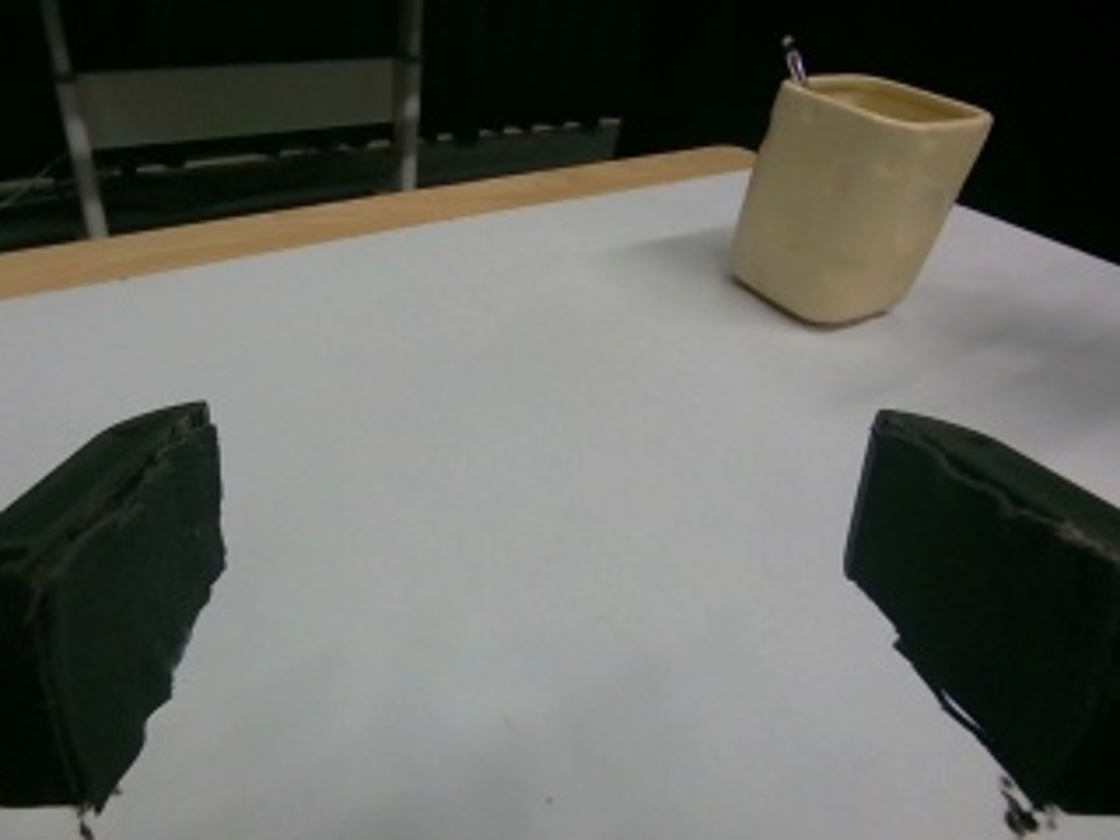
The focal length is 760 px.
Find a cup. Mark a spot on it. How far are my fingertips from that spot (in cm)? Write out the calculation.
Where the fingertips would meet: pixel (530, 470), depth ≈ 11.4 cm
Cup: pixel (869, 148), depth ≈ 35.4 cm
Ahead = object depth - fingertip depth = 35.4 - 11.4 = 24.0 cm
Right of the fingertips ≈ 18.0 cm
Down from the fingertips ≈ -13.5 cm
Straight-line distance = √(ahead² + right² + down²) = √(24.0² + 18.0² + (-13.5)²) = 32.9 cm
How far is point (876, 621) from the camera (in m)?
0.253
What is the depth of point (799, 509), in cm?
29.4
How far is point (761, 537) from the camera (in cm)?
28.0
